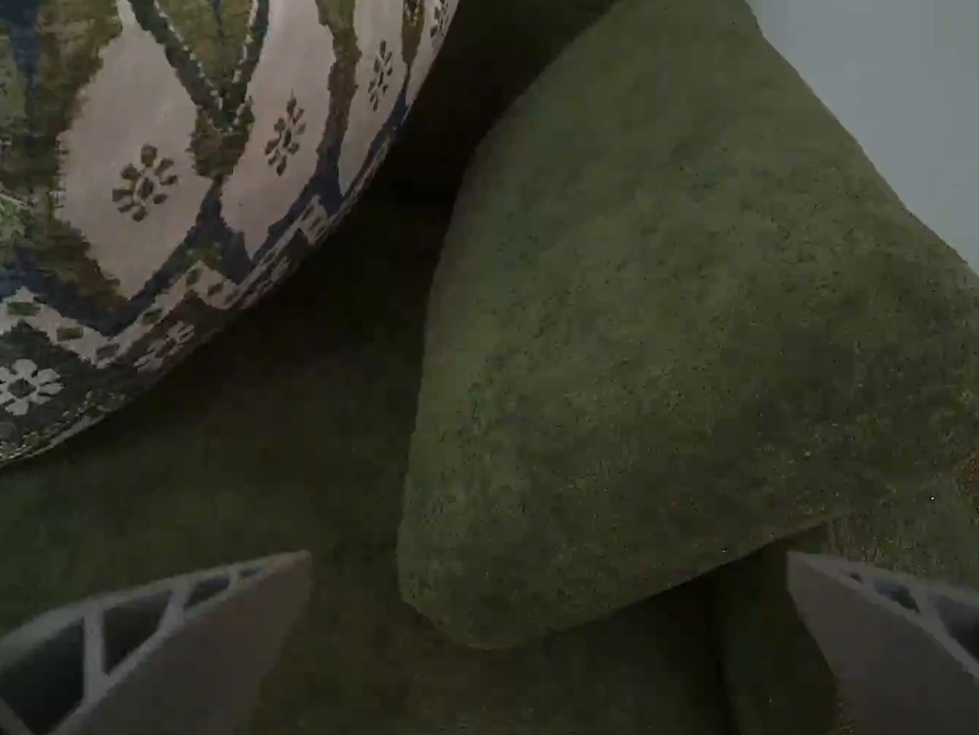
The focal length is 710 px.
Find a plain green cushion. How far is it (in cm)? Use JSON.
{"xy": [696, 334], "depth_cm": 27.4}
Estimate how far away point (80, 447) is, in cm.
46.2
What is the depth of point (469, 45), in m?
0.64
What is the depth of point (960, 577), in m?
0.32
